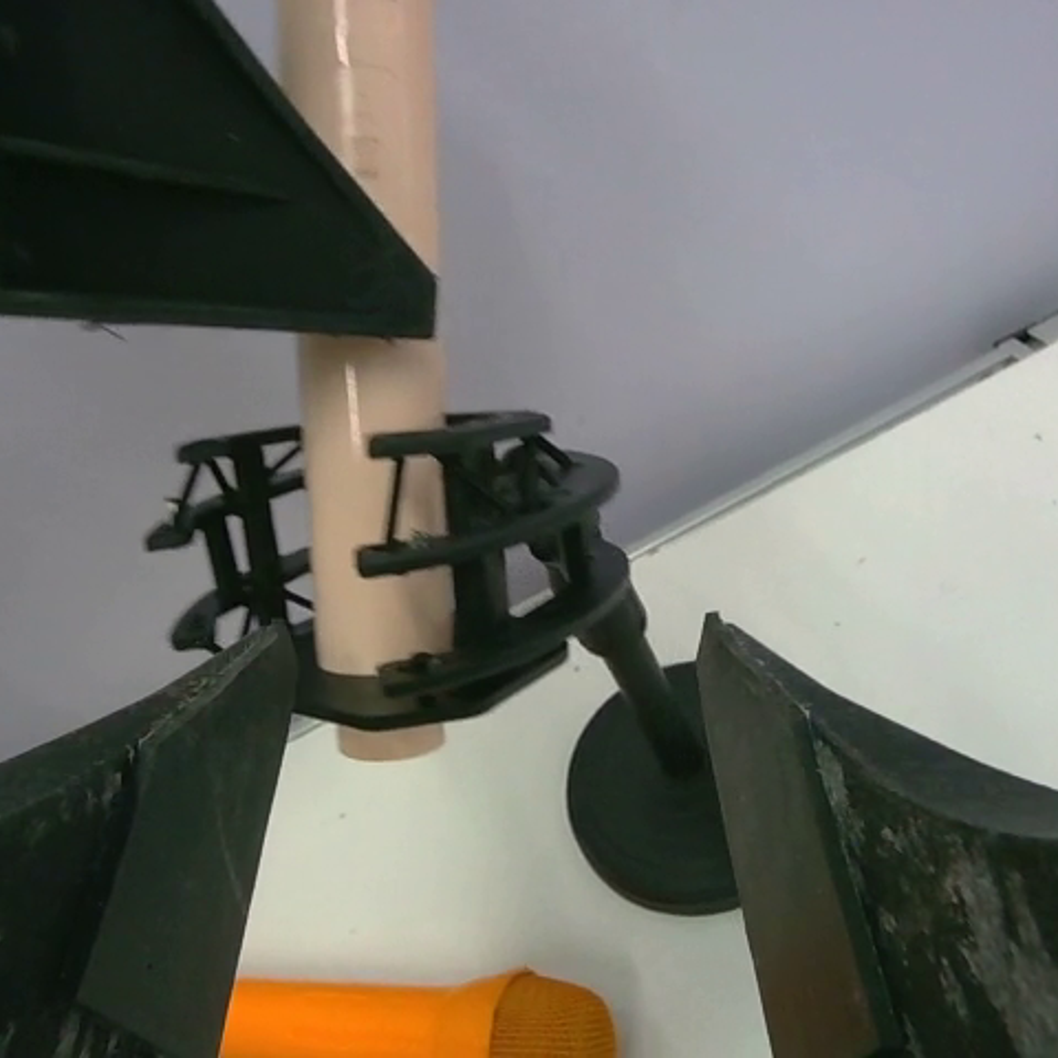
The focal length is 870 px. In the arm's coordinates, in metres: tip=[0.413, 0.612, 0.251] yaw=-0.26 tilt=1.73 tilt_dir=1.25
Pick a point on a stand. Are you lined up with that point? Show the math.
Stand: pixel (481, 563)
Spot straight below the gripper: below the picture
Offset right in the picture ~ -0.003 m
Offset up in the picture ~ 0.023 m
Picture right, in the arm's axes = (cos(yaw), sin(yaw)) = (cos(-0.26), sin(-0.26)) = (0.966, -0.257)
Picture up, in the arm's axes = (-sin(yaw), cos(yaw)) = (0.257, 0.966)
Move = offset right * picture right + offset up * picture up = -0.003 * (0.966, -0.257) + 0.023 * (0.257, 0.966) = (0.003, 0.023) m
Goal = tip + move = (0.413, 0.612) + (0.003, 0.023) = (0.416, 0.635) m
Distance to move = sqrt(0.003**2 + 0.023**2) = 0.023 m
Lined up (within 0.02 m)? 0.023 >= 0.02, so no
